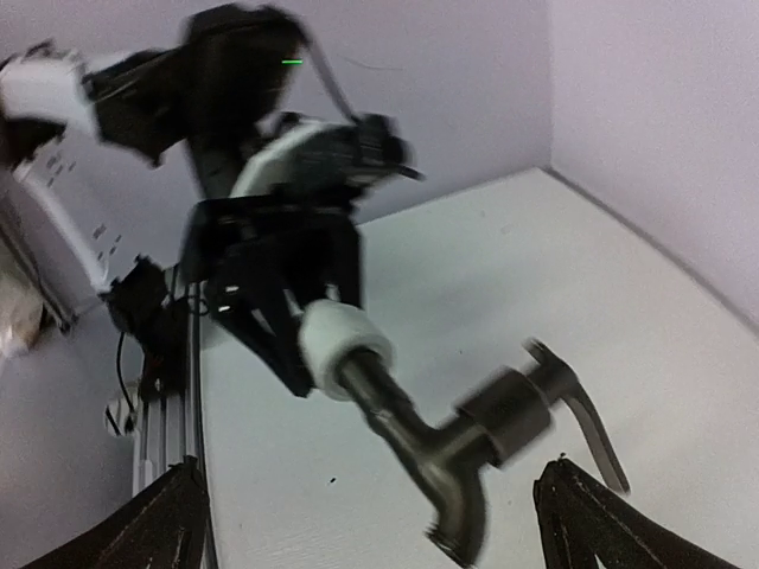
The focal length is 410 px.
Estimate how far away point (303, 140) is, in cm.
16.6
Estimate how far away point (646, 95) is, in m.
0.489
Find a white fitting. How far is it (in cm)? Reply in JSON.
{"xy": [336, 328], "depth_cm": 18.1}
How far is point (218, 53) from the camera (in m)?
0.196
